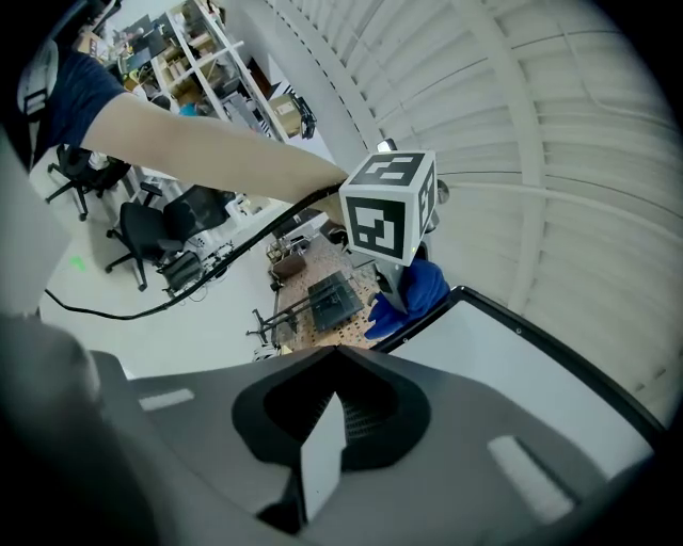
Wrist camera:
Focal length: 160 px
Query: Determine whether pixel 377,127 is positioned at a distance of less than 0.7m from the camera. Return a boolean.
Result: False
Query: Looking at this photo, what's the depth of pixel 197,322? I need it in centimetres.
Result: 134.5cm
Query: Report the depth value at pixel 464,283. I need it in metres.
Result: 1.600m
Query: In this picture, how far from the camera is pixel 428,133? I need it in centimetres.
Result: 107.6cm
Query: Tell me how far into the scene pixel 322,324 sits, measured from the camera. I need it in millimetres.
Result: 1957mm
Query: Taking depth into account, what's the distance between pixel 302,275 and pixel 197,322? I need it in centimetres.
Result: 252.3cm
